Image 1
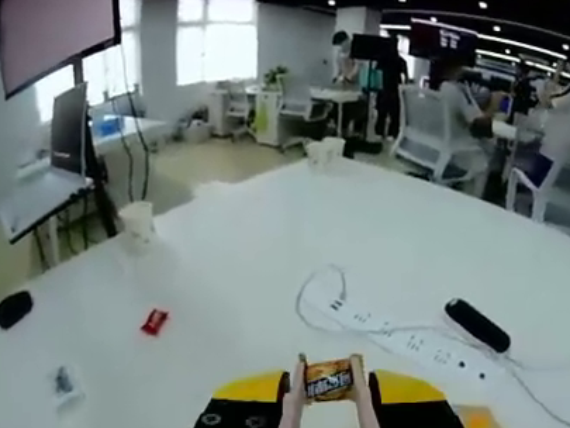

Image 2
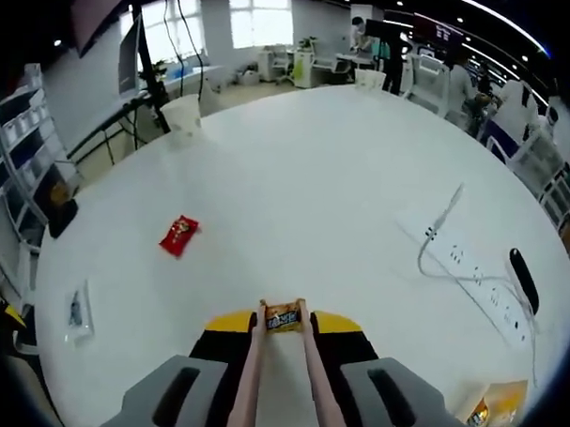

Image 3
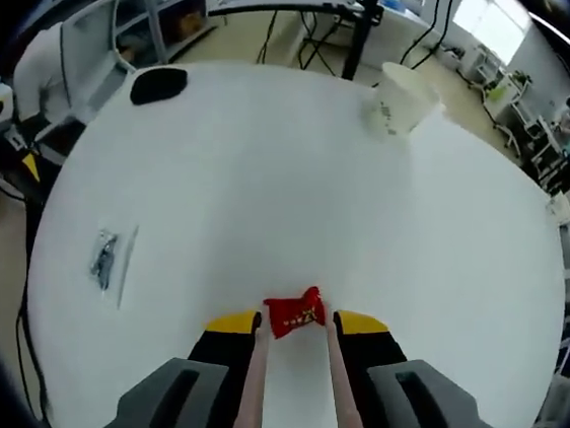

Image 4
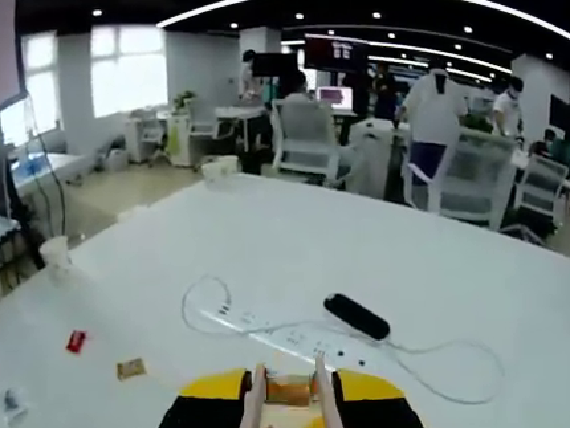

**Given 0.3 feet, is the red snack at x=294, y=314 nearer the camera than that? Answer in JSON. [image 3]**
{"value": false}

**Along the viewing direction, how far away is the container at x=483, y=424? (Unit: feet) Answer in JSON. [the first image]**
{"value_ft": 0.6}

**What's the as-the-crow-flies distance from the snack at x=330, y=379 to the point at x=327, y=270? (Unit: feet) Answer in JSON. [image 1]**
{"value_ft": 1.3}

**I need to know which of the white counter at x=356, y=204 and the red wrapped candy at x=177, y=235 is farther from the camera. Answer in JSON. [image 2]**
{"value": "white counter"}

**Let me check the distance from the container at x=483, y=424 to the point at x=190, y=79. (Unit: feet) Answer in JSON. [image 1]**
{"value_ft": 17.7}

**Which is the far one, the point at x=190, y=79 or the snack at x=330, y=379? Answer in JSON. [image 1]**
{"value": "point at x=190, y=79"}

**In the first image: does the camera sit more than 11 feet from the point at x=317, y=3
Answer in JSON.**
{"value": true}

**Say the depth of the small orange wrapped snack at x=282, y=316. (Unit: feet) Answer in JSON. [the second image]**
{"value_ft": 0.4}

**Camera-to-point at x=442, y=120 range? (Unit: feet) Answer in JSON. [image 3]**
{"value_ft": 0.9}

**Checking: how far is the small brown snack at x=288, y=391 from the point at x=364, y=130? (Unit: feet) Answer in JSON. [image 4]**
{"value_ft": 8.4}

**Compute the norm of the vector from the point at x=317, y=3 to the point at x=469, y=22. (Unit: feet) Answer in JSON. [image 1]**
{"value_ft": 10.4}

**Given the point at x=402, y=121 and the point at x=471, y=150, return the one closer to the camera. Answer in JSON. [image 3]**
{"value": "point at x=402, y=121"}

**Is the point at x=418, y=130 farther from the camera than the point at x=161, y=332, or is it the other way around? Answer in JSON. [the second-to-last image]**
{"value": "point at x=418, y=130"}

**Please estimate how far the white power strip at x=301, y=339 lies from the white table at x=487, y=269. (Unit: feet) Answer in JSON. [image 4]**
{"value_ft": 1.6}

